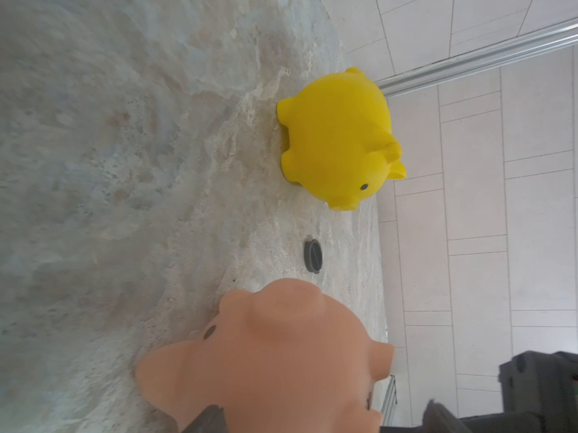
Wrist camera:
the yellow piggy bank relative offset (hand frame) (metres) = 0.014 right / 0.054 up / 0.189 forward
